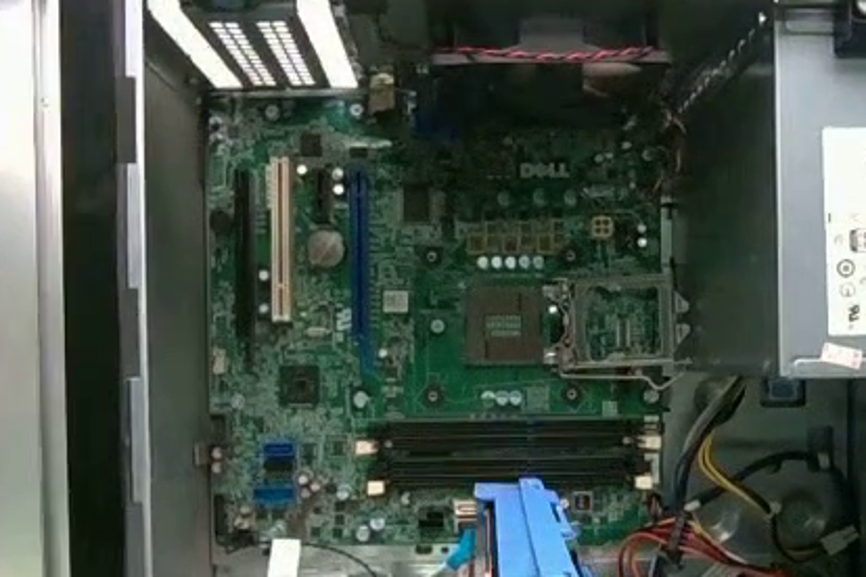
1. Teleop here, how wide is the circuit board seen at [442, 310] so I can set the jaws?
Around 24.4 cm, I'd say.
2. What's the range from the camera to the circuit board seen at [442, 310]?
That's 44.7 cm.
